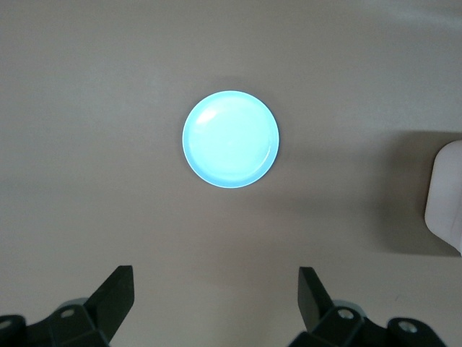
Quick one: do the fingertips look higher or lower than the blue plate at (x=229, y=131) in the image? lower
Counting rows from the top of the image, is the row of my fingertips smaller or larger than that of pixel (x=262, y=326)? smaller
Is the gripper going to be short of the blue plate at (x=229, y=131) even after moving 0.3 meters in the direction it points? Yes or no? yes
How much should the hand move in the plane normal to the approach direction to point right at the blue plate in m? right 0.003 meters; up 0.115 meters
